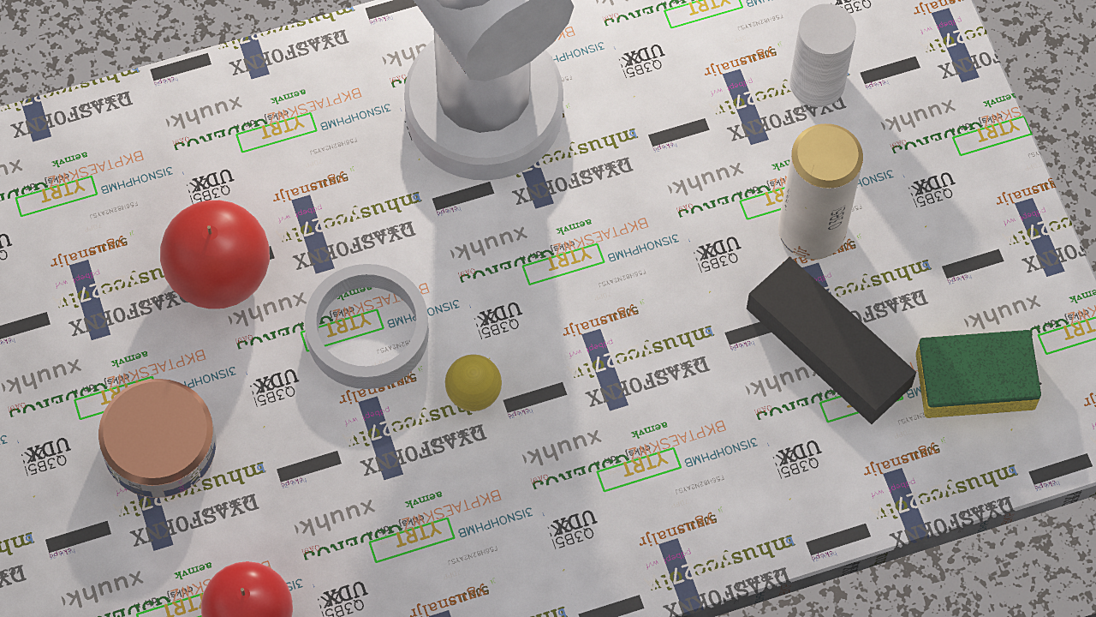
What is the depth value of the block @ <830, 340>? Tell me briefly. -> About 229 centimetres from the camera.
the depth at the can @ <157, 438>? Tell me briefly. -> The depth is 224 centimetres.
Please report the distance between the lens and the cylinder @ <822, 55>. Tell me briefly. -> Maybe 232 centimetres.
